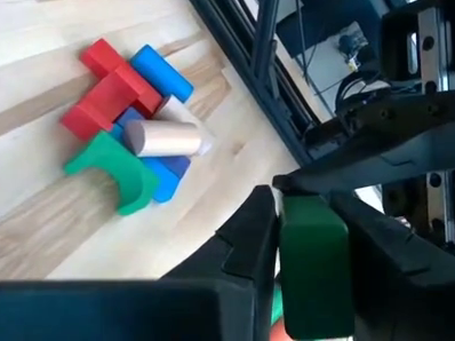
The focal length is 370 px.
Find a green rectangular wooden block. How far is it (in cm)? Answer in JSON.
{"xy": [313, 230], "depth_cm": 7.7}
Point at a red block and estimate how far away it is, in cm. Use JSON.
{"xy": [100, 57], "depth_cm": 31.5}
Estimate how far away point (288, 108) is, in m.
0.536
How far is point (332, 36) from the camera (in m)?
0.834
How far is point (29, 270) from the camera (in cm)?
22.6
